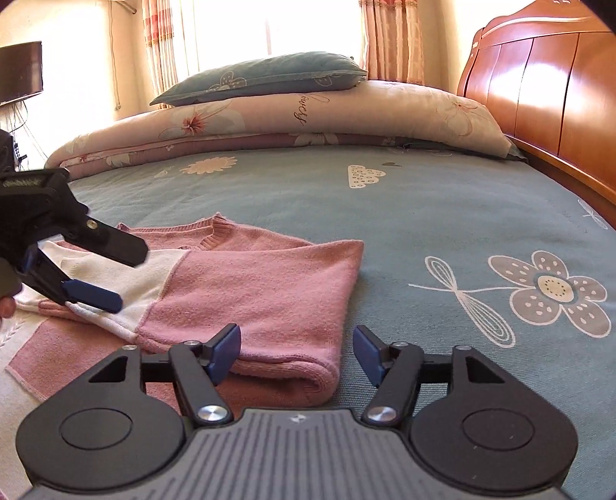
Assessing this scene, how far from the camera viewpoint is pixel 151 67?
6.238ft

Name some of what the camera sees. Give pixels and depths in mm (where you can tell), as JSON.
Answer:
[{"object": "rolled floral duvet", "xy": [308, 112], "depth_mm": 674}, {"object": "dark screen", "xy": [19, 69]}, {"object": "wooden headboard", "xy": [539, 77]}, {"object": "blue-green flowered sheet", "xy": [424, 215], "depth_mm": 344}, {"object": "sweater", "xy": [262, 285], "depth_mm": 231}, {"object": "blue pillow", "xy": [262, 73], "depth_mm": 714}]

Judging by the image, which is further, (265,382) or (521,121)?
(521,121)

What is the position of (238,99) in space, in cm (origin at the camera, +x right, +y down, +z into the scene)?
(-17.4, -48.4, 72.4)

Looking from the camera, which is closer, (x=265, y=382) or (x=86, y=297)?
(x=265, y=382)

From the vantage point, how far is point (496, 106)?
76.0 cm

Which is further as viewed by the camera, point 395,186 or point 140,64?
point 140,64

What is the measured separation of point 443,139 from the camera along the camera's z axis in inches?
25.29

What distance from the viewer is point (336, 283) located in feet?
0.724

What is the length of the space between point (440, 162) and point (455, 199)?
232 millimetres

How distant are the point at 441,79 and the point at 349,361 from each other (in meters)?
2.356

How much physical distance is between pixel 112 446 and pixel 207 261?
23.2 centimetres

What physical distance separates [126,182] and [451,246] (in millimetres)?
772

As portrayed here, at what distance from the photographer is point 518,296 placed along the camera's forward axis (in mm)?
207

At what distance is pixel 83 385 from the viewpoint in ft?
0.186

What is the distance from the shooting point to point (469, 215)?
34.0cm

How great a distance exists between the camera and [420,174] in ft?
1.607

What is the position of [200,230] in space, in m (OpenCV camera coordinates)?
(-0.122, -0.043, 0.342)
